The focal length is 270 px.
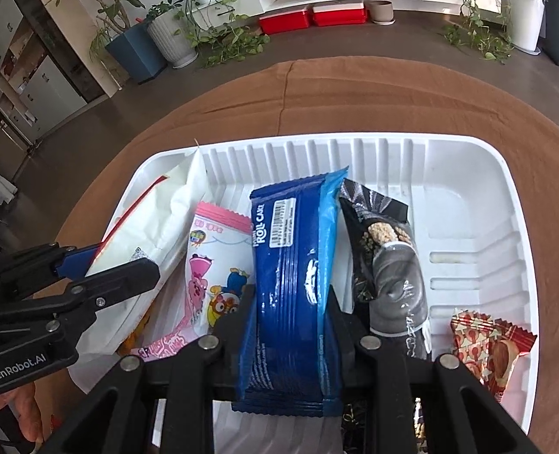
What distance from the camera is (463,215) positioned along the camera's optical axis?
0.454 ft

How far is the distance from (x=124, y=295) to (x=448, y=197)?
0.197 metres

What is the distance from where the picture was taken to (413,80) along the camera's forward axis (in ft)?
0.689

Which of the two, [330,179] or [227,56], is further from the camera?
[227,56]

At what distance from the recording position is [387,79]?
220 millimetres

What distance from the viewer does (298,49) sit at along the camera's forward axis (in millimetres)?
1366

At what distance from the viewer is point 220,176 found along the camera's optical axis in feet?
0.675

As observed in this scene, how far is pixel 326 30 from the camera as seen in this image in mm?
1419

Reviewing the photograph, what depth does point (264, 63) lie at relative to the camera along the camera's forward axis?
4.548ft

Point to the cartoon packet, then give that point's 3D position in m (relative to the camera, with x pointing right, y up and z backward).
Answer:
[205, 272], at (-0.038, -0.023, -0.132)

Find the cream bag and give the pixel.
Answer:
[148, 228]

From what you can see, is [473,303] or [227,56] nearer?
[473,303]

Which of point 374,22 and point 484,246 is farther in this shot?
point 374,22

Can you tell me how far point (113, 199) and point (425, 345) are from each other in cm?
31.5

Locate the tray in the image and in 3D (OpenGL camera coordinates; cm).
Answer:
(517,228), at (12.3, -0.1, -9.6)

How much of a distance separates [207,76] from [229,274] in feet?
5.977

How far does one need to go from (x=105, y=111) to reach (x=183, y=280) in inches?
111.52

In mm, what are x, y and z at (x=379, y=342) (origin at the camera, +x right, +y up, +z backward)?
(32, -37, -75)

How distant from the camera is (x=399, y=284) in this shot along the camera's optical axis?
3.87 inches

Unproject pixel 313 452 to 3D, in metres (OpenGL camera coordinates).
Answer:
(0.016, -0.116, -0.098)
